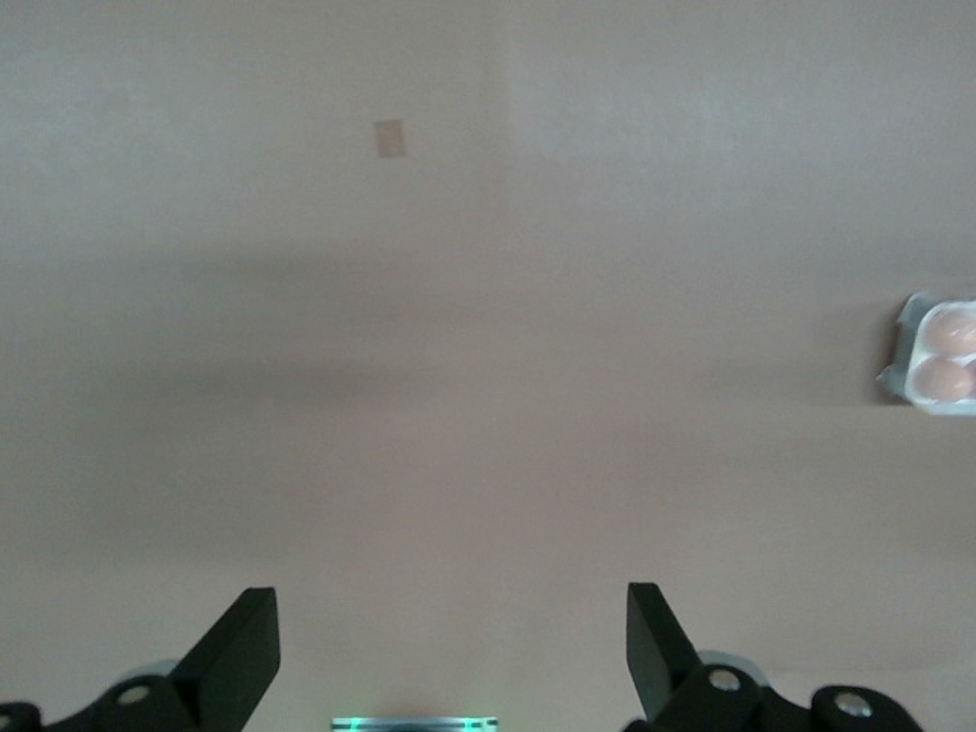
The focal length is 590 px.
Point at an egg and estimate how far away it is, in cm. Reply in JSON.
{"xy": [950, 331], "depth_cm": 52.2}
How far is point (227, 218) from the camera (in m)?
0.52
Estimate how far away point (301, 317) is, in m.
0.54
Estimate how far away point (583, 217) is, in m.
0.52
